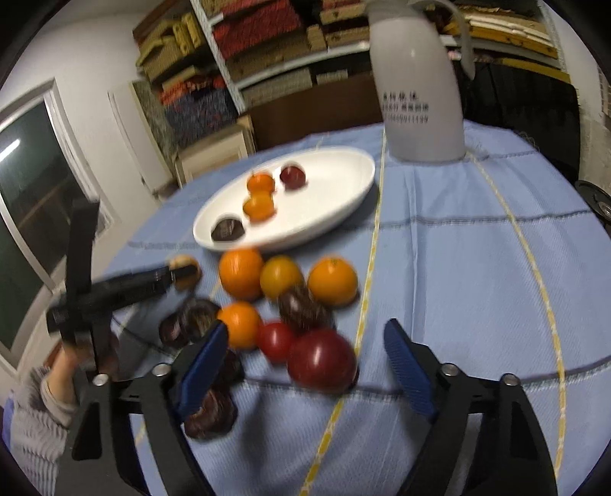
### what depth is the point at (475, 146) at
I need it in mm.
Somewhere near 302 millimetres.

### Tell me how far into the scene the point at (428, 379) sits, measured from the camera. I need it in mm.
About 65 millimetres.

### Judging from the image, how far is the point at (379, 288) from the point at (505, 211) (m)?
They're about 0.174 metres apart.

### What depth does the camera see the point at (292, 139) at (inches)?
Approximately 43.3 inches.

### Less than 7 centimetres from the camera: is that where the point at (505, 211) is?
No.

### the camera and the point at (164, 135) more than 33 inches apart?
Yes.

